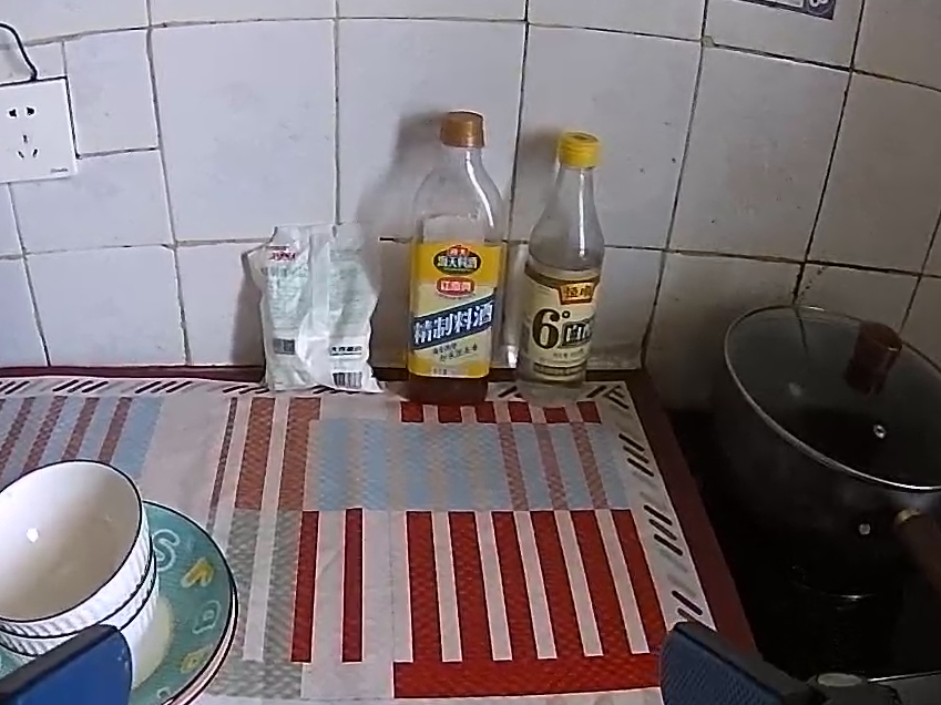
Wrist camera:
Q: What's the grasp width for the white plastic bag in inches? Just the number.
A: 3.9
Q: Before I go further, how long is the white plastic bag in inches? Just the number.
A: 5.6
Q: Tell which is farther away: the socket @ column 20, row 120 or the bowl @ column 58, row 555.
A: socket
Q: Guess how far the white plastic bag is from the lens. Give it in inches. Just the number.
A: 28.4
